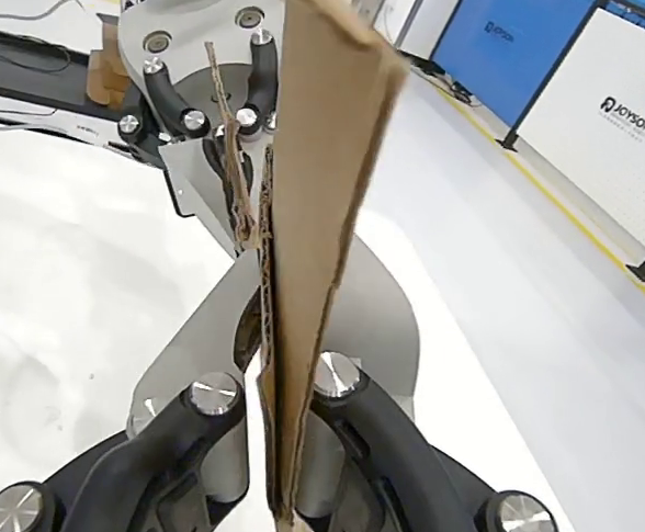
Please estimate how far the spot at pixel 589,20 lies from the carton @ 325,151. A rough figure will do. 379 centimetres.
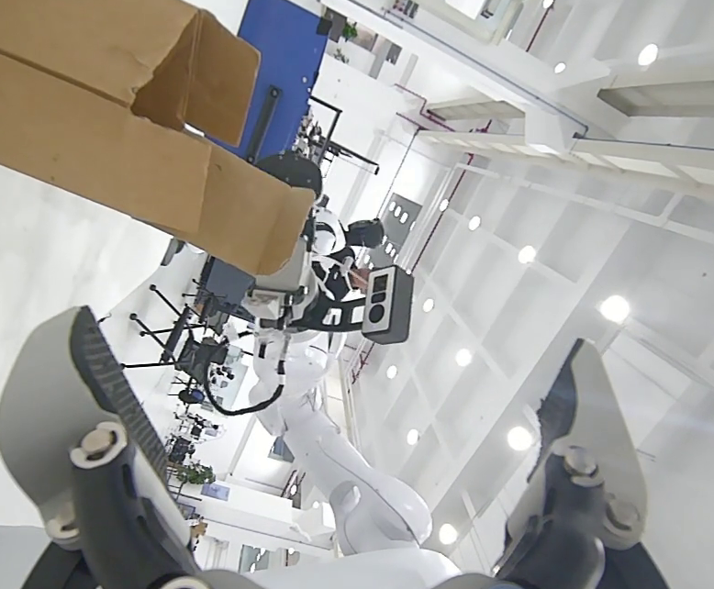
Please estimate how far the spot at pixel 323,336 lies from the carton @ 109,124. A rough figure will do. 31 centimetres.
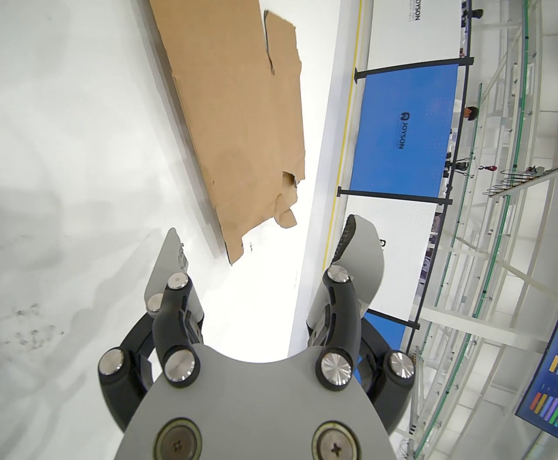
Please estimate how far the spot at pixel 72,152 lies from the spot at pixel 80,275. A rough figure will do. 6 centimetres.
